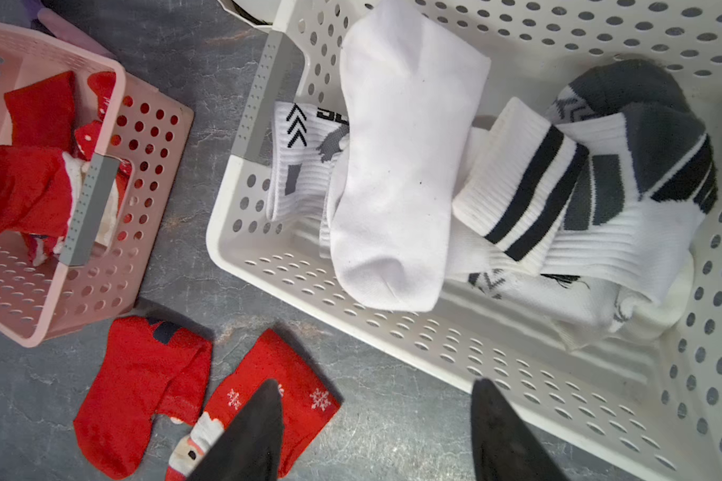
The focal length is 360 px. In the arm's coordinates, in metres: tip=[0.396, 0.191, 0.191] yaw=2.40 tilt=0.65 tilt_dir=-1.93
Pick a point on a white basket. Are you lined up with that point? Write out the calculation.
White basket: pixel (689, 410)
Spot straight below the gripper: (437, 310)
Gap right in the image ≈ 0.130 m
Gap up in the image ≈ -0.037 m
Image right, in the arm's axes = (cos(yaw), sin(yaw)) = (cos(2.40), sin(2.40)) = (-0.737, 0.675)
Image up, in the arm's axes = (-sin(yaw), cos(yaw)) = (-0.675, -0.737)
Move = gap right · image right + gap up · image up = 0.130 · (-0.737, 0.675) + (-0.037) · (-0.675, -0.737) = (-0.071, 0.115) m
Goal = tip + move = (0.396, 0.191) + (-0.071, 0.115) = (0.325, 0.306) m
Distance to move = √((-0.071)² + 0.115²) = 0.135 m
Lined up (within 0.02 m)? 0.135 ≥ 0.02, so no
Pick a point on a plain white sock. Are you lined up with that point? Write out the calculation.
Plain white sock: pixel (411, 71)
Spot straight below the gripper: (437, 310)
Gap right in the image ≈ -0.006 m
Gap up in the image ≈ 0.135 m
Image right, in the arm's axes = (cos(yaw), sin(yaw)) = (cos(2.40), sin(2.40)) = (-0.737, 0.675)
Image up, in the arm's axes = (-sin(yaw), cos(yaw)) = (-0.675, -0.737)
Move = gap right · image right + gap up · image up = -0.006 · (-0.737, 0.675) + 0.135 · (-0.675, -0.737) = (-0.087, -0.104) m
Goal = tip + move = (0.396, 0.191) + (-0.087, -0.104) = (0.309, 0.087) m
Distance to move = √((-0.087)² + (-0.104)²) = 0.136 m
Lined up (within 0.02 m)? 0.136 ≥ 0.02, so no
